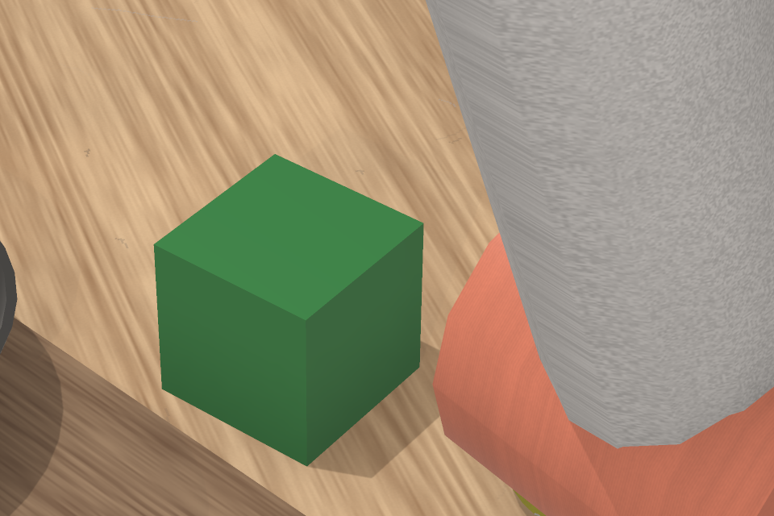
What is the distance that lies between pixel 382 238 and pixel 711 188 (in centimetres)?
28.1

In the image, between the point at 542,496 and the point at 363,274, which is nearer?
the point at 542,496

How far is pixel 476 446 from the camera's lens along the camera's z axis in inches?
21.29

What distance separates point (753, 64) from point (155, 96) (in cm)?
45.7

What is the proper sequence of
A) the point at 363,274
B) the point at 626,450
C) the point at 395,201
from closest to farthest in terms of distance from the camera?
the point at 626,450 → the point at 363,274 → the point at 395,201

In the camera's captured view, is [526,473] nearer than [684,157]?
No

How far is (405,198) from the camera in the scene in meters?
0.817

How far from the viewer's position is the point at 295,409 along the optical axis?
70.7 cm

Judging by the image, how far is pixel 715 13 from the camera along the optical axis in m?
0.410

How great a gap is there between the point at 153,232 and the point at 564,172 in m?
0.382

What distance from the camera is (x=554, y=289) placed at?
0.467 m

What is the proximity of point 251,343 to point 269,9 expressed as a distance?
0.749ft

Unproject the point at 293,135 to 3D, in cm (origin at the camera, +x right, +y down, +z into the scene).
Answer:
(-3.1, -4.1, 84.3)

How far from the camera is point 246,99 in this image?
0.859 metres

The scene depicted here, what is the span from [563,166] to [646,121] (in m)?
0.019

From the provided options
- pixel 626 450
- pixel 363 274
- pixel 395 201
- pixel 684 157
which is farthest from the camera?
pixel 395 201

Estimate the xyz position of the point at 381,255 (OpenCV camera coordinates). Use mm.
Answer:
(-1, -1, 706)

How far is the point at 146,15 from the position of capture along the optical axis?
89.9 cm

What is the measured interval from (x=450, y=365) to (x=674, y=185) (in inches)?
4.39

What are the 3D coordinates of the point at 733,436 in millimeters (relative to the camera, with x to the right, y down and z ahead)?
(66, 34, 485)

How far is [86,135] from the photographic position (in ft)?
2.762

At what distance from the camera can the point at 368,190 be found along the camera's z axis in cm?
82.0
